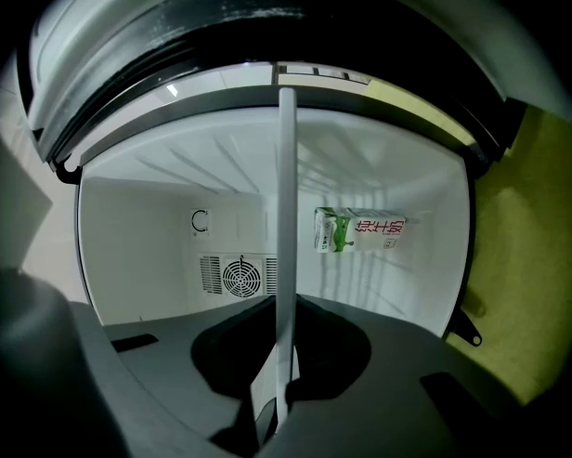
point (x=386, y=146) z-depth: 80mm
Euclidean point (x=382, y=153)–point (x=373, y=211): 95mm
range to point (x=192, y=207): 266mm
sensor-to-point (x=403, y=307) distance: 142mm
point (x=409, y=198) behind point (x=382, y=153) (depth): 53mm
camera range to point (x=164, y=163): 97mm
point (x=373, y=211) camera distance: 169mm
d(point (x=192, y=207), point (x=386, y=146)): 332mm
